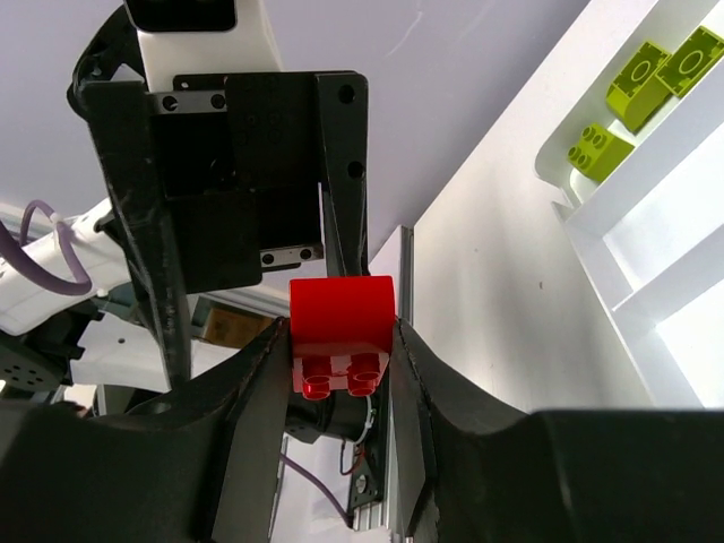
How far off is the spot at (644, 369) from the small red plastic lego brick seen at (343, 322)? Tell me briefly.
Approximately 167 mm.
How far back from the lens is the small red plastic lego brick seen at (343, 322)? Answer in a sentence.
The small red plastic lego brick seen at (343, 322) sits about 132 mm away.
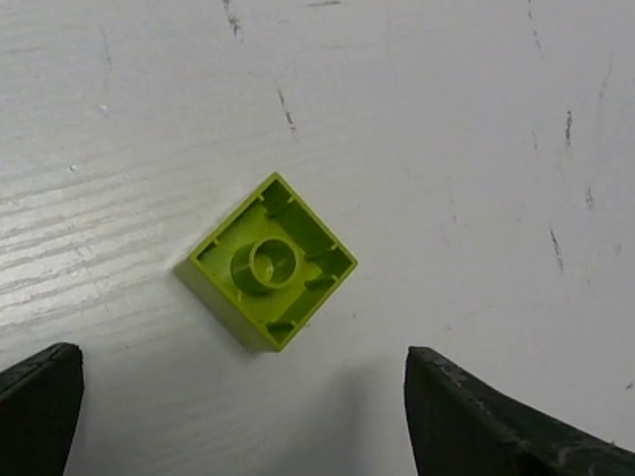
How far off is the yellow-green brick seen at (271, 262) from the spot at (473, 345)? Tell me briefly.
Approximately 75 mm.
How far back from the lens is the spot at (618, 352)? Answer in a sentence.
The spot at (618, 352) sits about 220 mm away.
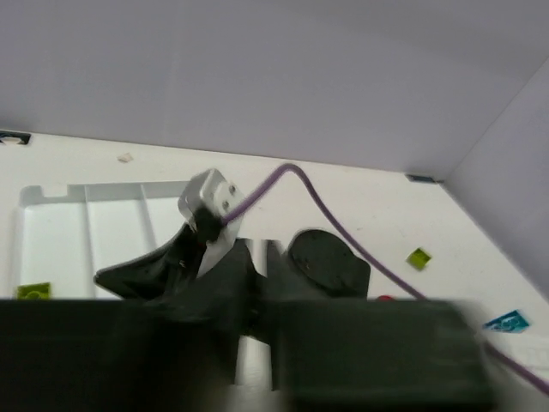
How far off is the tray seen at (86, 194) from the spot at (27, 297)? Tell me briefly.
Approximately 179 mm.
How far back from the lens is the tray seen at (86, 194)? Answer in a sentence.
The tray seen at (86, 194) sits about 501 mm away.
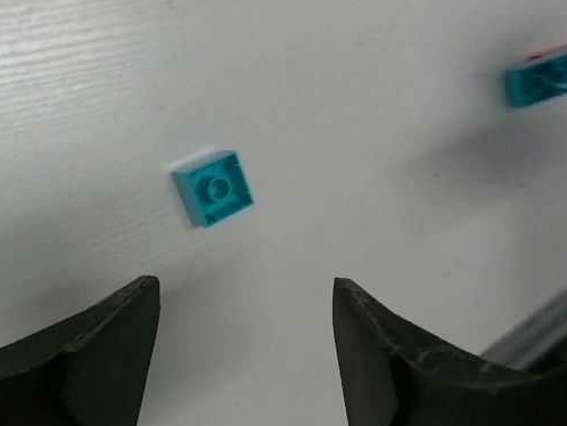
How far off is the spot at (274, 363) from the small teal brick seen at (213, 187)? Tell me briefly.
Approximately 134 mm.
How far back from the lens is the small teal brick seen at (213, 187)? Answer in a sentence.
The small teal brick seen at (213, 187) sits about 246 mm away.
